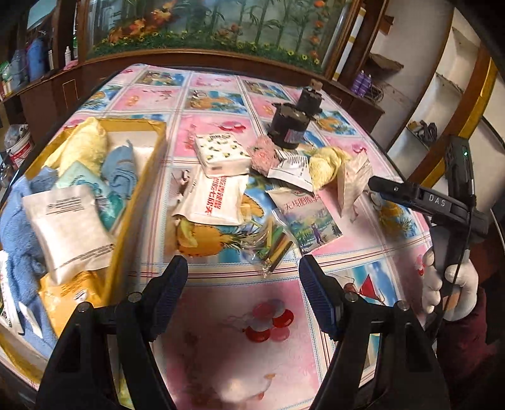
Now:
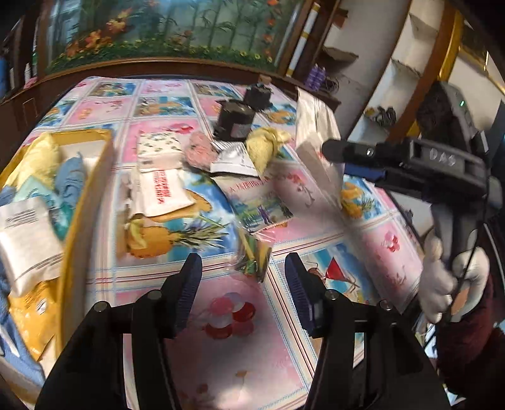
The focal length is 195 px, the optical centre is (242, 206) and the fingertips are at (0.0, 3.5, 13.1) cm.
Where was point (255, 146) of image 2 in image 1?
[318, 165]
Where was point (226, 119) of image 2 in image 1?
[281, 123]
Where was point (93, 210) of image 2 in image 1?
[143, 203]
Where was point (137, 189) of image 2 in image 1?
[192, 187]
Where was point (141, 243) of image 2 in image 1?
[191, 242]
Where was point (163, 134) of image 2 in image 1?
[222, 137]
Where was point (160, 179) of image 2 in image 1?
[220, 181]
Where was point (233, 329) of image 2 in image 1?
[270, 334]
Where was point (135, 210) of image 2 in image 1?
[189, 208]
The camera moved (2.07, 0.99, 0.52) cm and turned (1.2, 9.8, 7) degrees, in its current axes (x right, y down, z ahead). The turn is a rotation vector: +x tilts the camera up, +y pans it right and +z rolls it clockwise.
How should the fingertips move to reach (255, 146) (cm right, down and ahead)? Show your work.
Match in image 1: (318, 165)
Lens distortion: too large to triangulate
Depth: about 25.7 cm
Right of the camera: about 1.7 cm
Down from the camera: about -8.2 cm
From the fingertips = (right, down, depth) - fingertips = (1.7, -8.2, 25.7) - (0.0, 3.5, 13.1) = (1.7, -11.7, 12.6) cm
Would closing now pinch that exact spot? no
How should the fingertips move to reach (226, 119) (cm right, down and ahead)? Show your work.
Match in image 1: (281, 123)
Lens distortion: too large to triangulate
Depth: about 28.0 cm
Right of the camera: about -2.6 cm
Down from the camera: about -13.6 cm
From the fingertips = (right, down, depth) - fingertips = (-2.6, -13.6, 28.0) - (0.0, 3.5, 13.1) = (-2.6, -17.1, 14.9) cm
Would closing now pinch that exact spot? no
